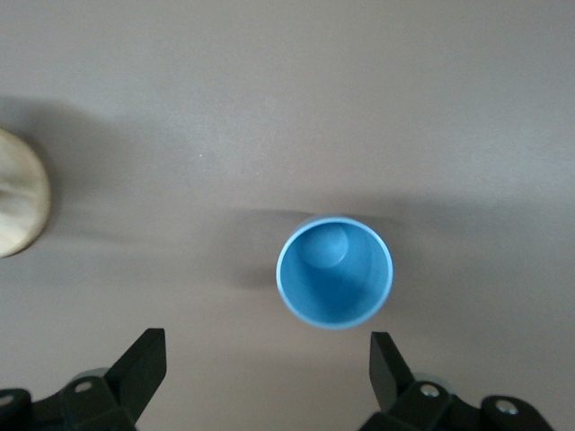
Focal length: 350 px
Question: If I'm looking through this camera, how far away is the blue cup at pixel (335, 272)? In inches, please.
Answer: Roughly 13.2 inches from the viewpoint.

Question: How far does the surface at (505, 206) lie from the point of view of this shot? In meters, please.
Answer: 0.333 meters from the camera.

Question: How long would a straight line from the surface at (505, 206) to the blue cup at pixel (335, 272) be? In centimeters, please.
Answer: roughly 17.6 centimeters

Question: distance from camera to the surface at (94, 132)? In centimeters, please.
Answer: Looks like 33.0 centimeters.

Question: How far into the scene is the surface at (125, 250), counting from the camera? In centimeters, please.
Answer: About 34.6 centimeters from the camera.

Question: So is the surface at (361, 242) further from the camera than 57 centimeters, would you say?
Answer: nope

